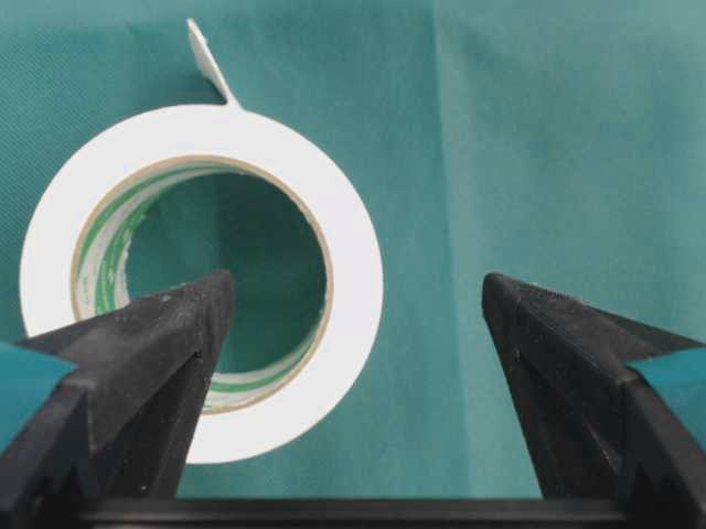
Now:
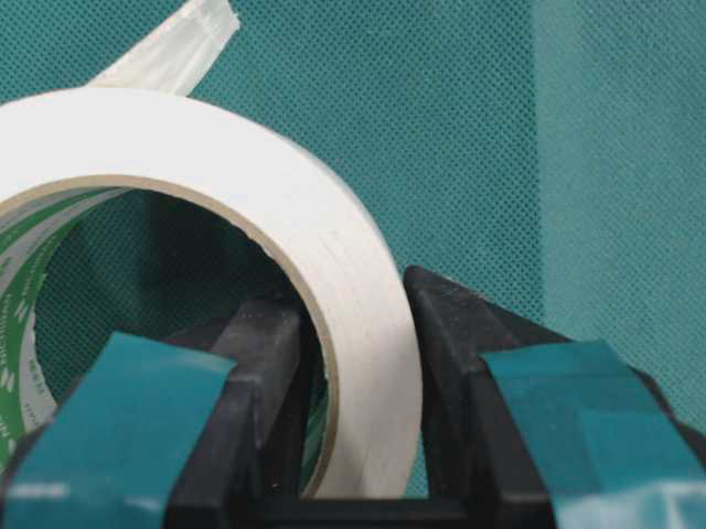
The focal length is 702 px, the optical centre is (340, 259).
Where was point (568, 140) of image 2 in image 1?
[470, 199]
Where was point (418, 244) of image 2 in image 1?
hidden
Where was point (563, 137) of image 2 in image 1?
[466, 197]
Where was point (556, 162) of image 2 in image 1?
[463, 213]
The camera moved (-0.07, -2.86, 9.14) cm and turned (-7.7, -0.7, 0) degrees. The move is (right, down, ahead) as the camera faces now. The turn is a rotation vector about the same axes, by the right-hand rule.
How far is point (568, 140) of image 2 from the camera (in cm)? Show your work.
Match in image 1: (470, 199)
Lens distortion: small
Corrected for the turn = (470, 199) rotated by (7.7, 0.7, 0) degrees = (482, 102)
Shift in x = 482 − 568 = -86 px
Pixels from centre = 482 − 340 = 142 px
Depth = (focal length × move right − pixels from centre × move ahead) / shift = (702 × (-0.07) − 142 × 9.14) / (-86) = (-49.14 − 1297.88) / (-86) = -1347.02 / (-86) = 15.7 cm
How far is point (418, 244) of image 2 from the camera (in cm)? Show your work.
Match in image 1: hidden, so can't triangulate
Depth by eye ≈ 15.7 cm
